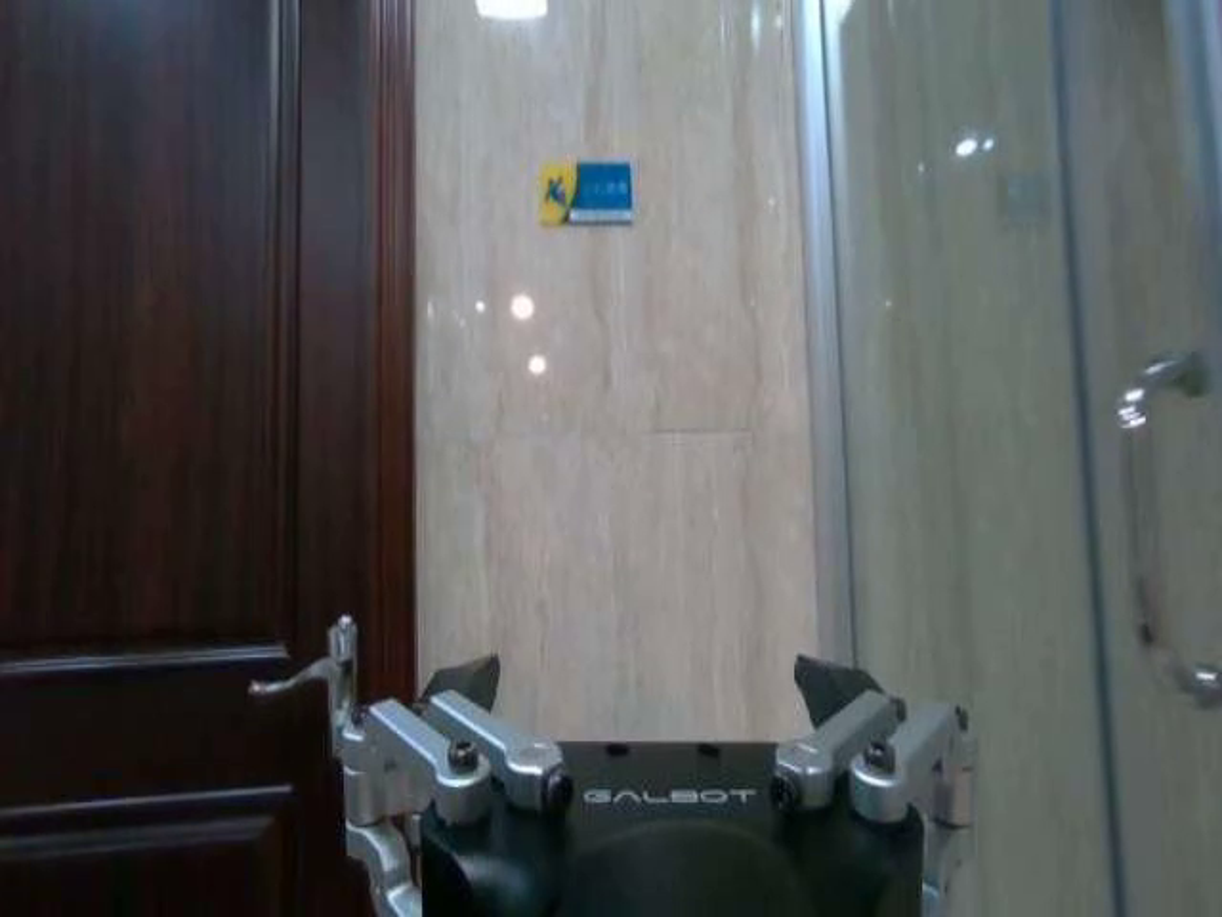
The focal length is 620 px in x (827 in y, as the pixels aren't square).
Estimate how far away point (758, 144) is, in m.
0.84
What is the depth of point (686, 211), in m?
0.82
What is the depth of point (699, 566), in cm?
77.9
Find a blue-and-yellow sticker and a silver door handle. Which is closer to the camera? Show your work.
Blue-and-yellow sticker: at (579, 191), depth ≈ 80.7 cm
Silver door handle: at (1180, 373), depth ≈ 37.2 cm
Comparison: 37.2 < 80.7
Closer: silver door handle
